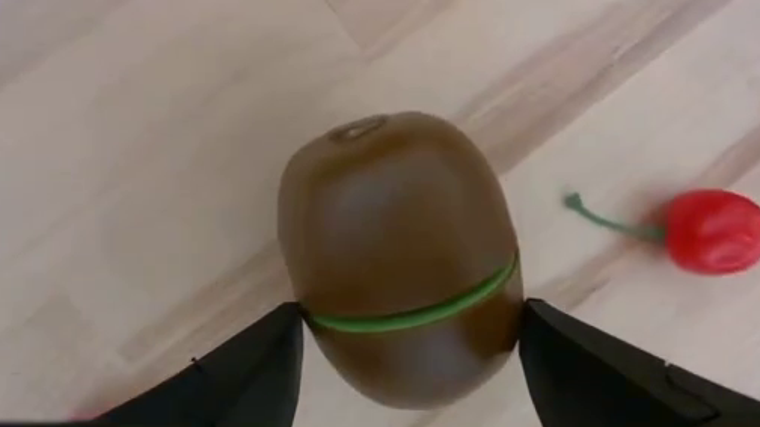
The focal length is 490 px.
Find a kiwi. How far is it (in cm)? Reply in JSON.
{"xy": [397, 258], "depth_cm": 9.3}
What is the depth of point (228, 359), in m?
0.075
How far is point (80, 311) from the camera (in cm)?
12.6
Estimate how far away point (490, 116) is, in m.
0.137
